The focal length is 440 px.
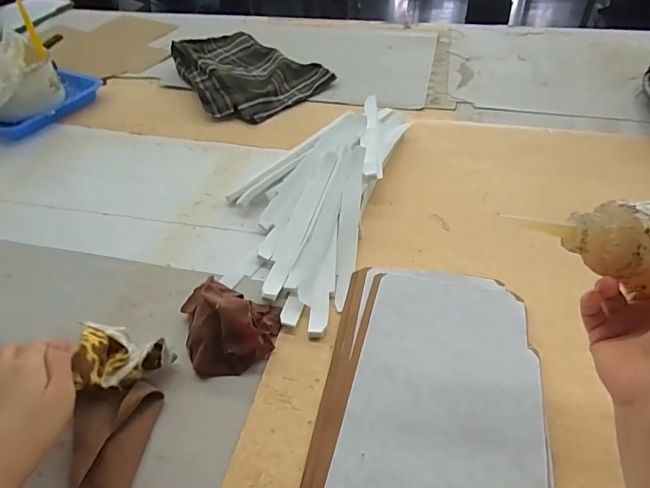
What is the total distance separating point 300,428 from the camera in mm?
402

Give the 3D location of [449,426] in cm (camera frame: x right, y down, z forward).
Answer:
(11.2, 16.3, 38.7)

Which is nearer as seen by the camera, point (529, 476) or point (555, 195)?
point (529, 476)

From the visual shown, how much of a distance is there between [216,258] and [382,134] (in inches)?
12.84

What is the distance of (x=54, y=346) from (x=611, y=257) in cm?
43.9

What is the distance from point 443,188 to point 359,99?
0.29 m

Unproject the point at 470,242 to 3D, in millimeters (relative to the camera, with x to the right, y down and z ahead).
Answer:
(190, -2, 564)

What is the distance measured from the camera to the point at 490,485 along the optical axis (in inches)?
13.75

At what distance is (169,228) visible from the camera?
0.61 meters

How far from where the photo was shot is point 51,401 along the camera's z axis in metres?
0.33

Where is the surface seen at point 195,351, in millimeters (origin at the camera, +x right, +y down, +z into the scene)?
(-132, 109, 449)

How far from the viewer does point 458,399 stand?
1.326 feet

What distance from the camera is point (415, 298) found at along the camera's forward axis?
48.8 centimetres

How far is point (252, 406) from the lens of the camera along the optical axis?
416 millimetres

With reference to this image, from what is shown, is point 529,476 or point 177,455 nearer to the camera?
point 529,476

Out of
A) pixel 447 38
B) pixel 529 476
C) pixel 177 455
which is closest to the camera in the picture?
pixel 529 476

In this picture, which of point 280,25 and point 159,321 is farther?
point 280,25

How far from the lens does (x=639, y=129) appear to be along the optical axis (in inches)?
27.51

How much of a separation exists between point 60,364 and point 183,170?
1.406 feet

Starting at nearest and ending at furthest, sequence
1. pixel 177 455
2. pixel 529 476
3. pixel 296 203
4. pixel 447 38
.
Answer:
pixel 529 476
pixel 177 455
pixel 296 203
pixel 447 38

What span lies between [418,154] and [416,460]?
0.46 meters

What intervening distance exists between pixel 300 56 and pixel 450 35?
34.5cm

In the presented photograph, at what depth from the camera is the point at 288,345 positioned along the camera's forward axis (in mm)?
469
